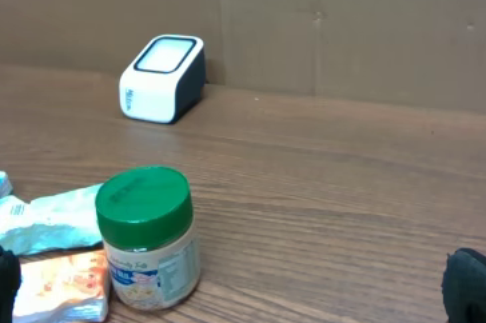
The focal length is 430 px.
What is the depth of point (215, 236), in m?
0.380
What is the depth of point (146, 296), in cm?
30.0
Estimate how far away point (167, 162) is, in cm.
49.7
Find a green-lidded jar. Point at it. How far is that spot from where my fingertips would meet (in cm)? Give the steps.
Where the fingertips would meet: at (238, 270), depth ≈ 9.5 cm
Green-lidded jar: at (143, 200), depth ≈ 29.3 cm
Forward = object depth - fingertip depth = 29.3 - 9.5 = 19.8 cm
Right of the fingertips ≈ -6.5 cm
Down from the fingertips ≈ 2.6 cm
Straight-line distance = sqrt(forward^2 + right^2 + down^2) = sqrt(19.8^2 + (-6.5)^2 + 2.6^2) = 21.0 cm
